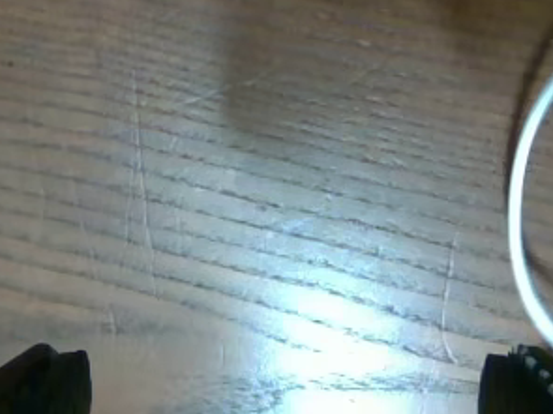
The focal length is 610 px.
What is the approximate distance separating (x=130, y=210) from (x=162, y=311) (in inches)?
1.28

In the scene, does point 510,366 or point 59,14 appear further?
point 59,14

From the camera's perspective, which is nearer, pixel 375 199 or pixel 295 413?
pixel 375 199

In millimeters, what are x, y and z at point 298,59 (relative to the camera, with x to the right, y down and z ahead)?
(6, -37, 150)

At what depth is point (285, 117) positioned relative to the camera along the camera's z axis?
0.16 meters

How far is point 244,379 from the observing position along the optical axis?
0.616ft

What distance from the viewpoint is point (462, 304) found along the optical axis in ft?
0.56

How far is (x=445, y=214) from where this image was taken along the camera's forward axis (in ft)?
0.53

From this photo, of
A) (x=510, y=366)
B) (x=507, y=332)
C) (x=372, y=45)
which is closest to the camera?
(x=510, y=366)

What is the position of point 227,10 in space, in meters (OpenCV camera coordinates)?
(-0.012, -0.048, 0.147)

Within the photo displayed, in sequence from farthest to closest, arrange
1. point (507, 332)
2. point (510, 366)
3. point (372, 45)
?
point (507, 332) > point (372, 45) > point (510, 366)

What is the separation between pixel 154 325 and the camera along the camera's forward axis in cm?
18.4

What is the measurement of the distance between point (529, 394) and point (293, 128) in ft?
0.29

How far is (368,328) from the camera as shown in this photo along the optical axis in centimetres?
17.6

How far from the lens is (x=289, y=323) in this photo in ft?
0.59

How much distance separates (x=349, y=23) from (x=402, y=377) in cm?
10.3

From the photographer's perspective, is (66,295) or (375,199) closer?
(375,199)

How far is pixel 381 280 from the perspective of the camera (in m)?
0.17

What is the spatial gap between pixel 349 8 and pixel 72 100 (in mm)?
76

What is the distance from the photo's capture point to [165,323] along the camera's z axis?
0.600ft

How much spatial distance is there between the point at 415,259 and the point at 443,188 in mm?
22

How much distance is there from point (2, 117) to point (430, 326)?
13.1 cm

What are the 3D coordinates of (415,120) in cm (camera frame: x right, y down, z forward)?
(3.5, -2.2, 15.3)
